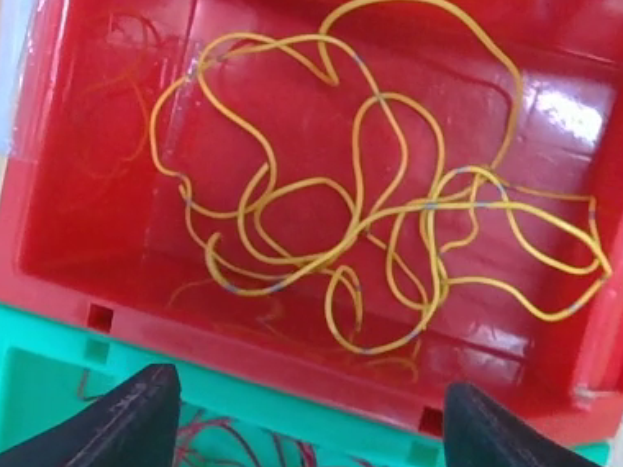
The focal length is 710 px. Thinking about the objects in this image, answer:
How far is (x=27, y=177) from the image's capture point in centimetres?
18.4

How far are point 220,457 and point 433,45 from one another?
0.165m

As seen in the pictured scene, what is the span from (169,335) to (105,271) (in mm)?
42

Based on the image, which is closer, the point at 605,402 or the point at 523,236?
the point at 605,402

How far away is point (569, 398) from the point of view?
0.634ft

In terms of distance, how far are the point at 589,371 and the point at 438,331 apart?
2.33 inches

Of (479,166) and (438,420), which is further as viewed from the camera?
(479,166)

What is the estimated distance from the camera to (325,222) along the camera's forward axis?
247 mm

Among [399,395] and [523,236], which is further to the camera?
[523,236]

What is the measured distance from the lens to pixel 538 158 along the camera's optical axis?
23.3cm

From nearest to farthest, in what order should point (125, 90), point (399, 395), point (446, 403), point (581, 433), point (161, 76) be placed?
point (446, 403) → point (399, 395) → point (581, 433) → point (125, 90) → point (161, 76)

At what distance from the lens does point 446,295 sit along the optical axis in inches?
9.46

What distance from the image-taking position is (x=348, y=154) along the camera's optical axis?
0.802ft

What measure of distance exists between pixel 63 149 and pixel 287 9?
94 mm

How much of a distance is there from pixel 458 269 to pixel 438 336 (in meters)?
0.024

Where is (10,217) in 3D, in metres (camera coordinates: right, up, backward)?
(-0.078, 0.004, -0.185)

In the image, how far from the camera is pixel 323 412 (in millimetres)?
174

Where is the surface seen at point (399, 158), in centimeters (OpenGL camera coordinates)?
(2.9, 2.5, -24.1)

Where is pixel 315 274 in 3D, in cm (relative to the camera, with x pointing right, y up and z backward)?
(0.1, -1.5, -24.7)

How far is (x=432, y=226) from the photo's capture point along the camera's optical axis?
23.8 centimetres

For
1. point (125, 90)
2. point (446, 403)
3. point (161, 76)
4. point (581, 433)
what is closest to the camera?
point (446, 403)

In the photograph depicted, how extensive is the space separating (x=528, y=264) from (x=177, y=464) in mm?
147

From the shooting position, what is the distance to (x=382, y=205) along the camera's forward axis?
0.796ft
